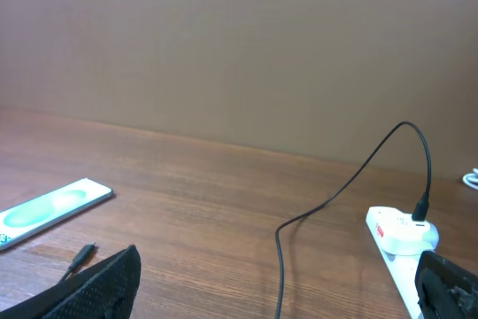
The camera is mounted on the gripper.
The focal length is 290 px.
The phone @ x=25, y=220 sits 405 millimetres from the gripper's fingertips.
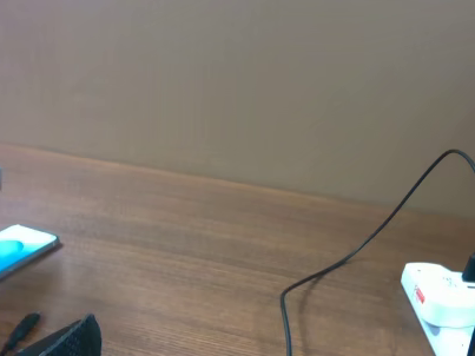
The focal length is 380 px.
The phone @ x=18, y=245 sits 419 millimetres from the gripper's fingertips.
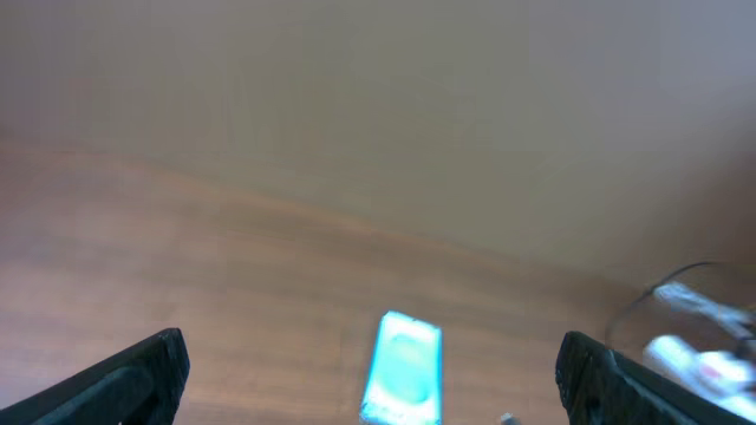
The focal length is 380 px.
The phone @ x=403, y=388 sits 297 millimetres from the gripper's fingertips.
